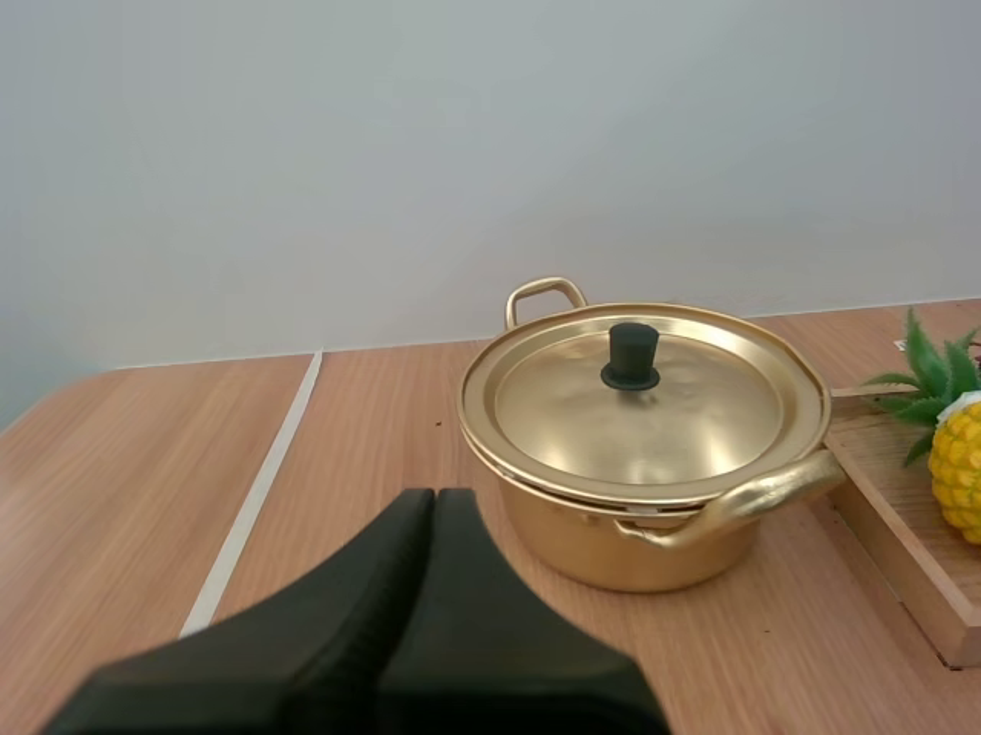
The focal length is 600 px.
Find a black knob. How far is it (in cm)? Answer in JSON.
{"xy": [629, 357], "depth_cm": 26.8}
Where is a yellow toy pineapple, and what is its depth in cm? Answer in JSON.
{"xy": [958, 450], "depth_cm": 25.3}
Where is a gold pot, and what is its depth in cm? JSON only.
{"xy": [644, 444], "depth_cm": 24.3}
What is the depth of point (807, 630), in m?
0.246
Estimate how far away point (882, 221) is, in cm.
45.6
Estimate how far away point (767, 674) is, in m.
0.231
